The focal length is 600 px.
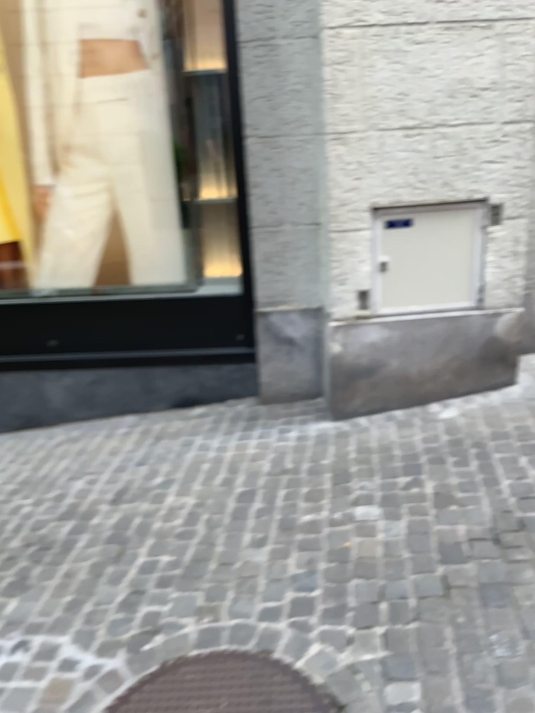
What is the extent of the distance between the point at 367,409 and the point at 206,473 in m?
0.93

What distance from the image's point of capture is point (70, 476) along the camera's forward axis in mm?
3068

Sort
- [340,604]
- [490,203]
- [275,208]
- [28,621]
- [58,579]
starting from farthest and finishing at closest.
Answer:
[275,208], [490,203], [58,579], [28,621], [340,604]

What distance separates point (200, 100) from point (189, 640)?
283cm

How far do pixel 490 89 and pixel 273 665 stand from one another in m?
2.53

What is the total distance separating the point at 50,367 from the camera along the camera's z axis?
12.0 ft

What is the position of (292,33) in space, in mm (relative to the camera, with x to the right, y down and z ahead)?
(125, -1496, 2846)

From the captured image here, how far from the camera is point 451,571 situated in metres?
1.99

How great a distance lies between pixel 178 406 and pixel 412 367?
143cm

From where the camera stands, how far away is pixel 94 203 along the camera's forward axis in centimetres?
345

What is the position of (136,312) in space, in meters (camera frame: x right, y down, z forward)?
(-0.77, -0.22, 3.56)

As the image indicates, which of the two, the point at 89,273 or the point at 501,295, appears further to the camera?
the point at 89,273

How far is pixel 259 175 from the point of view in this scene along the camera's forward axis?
307 centimetres

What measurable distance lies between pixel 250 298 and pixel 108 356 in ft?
3.12

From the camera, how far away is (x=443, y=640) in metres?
1.74

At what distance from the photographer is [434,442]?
2.77 metres

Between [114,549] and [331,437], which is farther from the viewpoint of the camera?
[331,437]

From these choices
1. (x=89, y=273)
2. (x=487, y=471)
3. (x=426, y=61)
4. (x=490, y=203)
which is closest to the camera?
(x=487, y=471)

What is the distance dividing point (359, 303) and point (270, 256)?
1.88 ft

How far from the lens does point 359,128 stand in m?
2.75

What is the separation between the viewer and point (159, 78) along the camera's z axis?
324 cm

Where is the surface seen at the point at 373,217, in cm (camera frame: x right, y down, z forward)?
(51, -63, 288)

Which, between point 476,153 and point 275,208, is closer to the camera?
point 476,153
